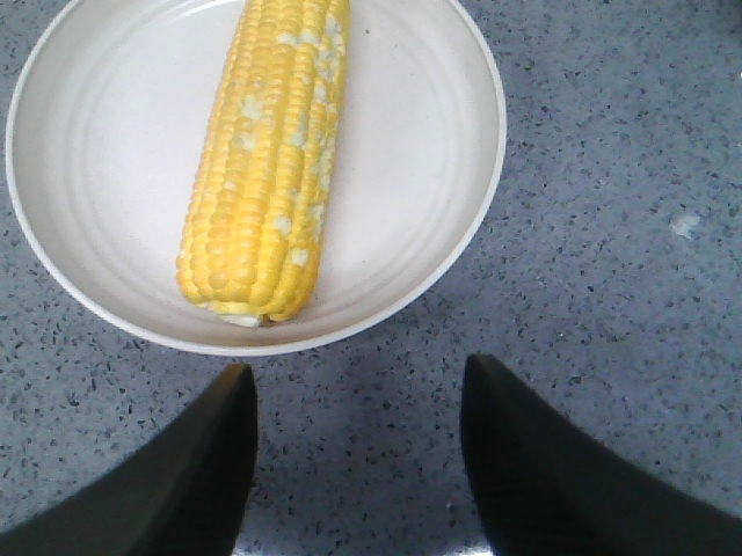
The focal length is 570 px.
### Express the yellow corn cob's location in a fingertip-centered frame whose axes match the camera (x right, y down, z forward). Units: centimeters.
(-3.4, -3.2, 5.9)

